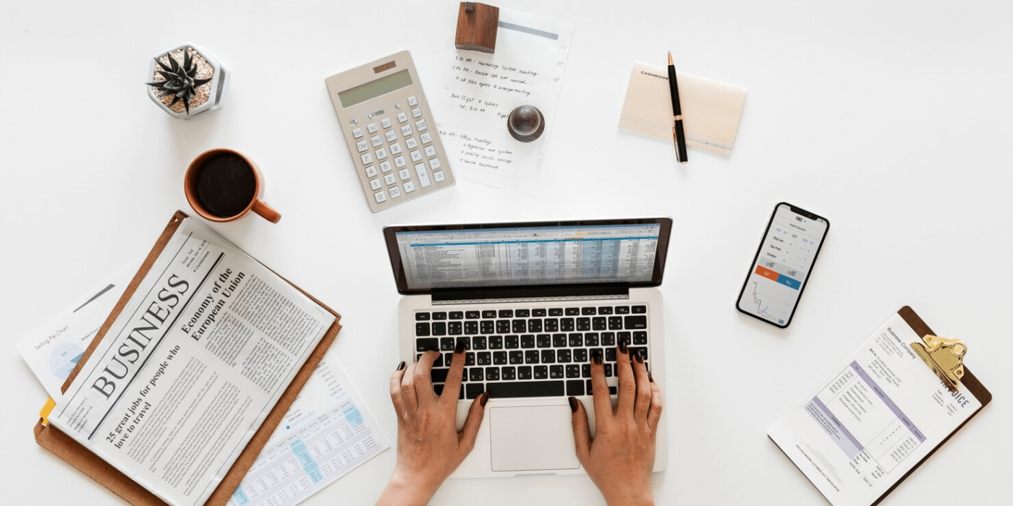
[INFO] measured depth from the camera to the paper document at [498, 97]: 0.804 m
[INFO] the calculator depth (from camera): 0.793 m
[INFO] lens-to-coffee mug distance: 0.779 m
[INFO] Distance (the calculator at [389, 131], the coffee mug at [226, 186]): 0.190 m
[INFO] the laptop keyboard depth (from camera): 0.786 m
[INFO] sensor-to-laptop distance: 0.785 m
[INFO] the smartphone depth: 0.808 m
